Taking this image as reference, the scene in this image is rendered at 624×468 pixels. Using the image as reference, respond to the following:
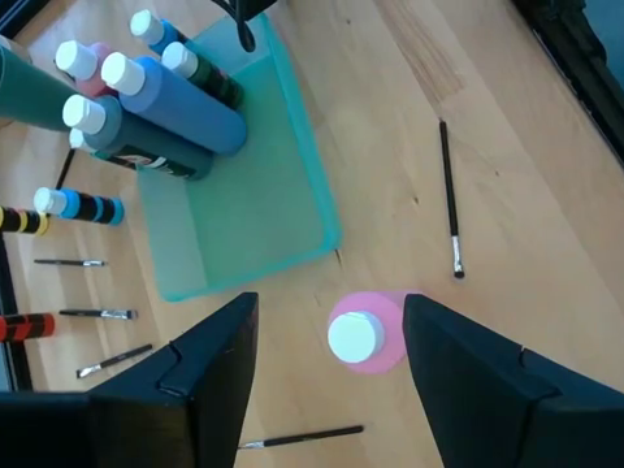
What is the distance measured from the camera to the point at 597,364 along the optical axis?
1.057 ft

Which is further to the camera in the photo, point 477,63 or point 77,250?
point 77,250

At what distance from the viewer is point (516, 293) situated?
34.8 centimetres

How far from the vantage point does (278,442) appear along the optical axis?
0.41m

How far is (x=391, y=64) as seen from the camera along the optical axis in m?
0.41

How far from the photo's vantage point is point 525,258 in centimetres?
34.8

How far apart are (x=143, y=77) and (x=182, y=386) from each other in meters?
0.34

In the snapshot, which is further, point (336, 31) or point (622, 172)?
point (336, 31)

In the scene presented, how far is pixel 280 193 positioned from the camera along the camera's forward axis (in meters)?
0.44

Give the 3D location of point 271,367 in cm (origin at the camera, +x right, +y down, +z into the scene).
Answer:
(-4.2, 13.6, 42.4)

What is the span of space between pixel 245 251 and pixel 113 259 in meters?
0.20

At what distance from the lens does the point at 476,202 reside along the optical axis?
1.205ft

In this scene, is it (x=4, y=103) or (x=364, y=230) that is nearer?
(x=364, y=230)

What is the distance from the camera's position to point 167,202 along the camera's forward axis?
50.0 centimetres

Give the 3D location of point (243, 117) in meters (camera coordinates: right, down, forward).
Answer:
(-0.077, -0.130, 0.469)

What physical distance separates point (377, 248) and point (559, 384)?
0.33 m

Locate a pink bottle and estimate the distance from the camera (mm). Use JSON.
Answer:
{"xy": [362, 334], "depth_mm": 228}

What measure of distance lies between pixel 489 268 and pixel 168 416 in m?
0.35
